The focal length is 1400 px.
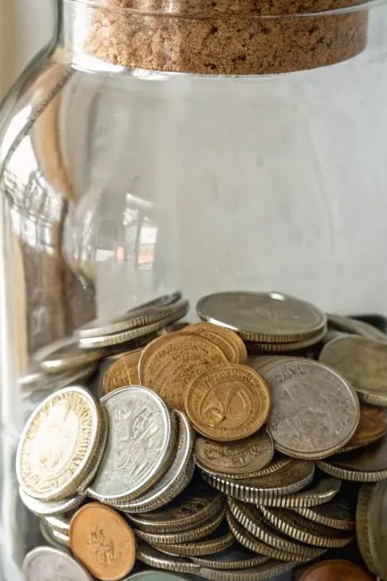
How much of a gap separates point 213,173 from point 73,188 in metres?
0.06

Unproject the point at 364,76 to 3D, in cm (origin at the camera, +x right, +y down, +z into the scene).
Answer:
(5, -6, 38)

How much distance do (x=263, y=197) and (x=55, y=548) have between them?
0.13 metres

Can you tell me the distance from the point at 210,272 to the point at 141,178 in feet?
0.15

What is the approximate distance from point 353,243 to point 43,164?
0.09 meters

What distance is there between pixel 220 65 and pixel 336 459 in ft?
0.32

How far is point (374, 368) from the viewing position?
37 cm

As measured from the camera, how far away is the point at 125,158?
1.30 ft

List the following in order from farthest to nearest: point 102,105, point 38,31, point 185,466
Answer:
point 38,31 → point 102,105 → point 185,466

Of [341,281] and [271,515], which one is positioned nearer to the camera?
[271,515]

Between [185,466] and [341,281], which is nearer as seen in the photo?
[185,466]

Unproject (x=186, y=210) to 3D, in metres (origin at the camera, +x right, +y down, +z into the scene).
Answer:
(0.00, -0.02, 0.43)

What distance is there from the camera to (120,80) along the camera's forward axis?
1.25 feet

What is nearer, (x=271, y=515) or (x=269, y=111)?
(x=271, y=515)

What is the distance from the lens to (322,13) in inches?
13.0

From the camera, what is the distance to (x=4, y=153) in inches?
15.5

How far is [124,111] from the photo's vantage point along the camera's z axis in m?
0.40

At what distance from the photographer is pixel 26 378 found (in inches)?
16.0

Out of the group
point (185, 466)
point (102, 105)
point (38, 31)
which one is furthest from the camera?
point (38, 31)

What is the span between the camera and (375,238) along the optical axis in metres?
0.41

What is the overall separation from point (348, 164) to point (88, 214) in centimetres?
7

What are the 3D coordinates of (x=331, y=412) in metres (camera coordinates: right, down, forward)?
(0.03, 0.03, 0.34)

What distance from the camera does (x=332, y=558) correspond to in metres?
0.34
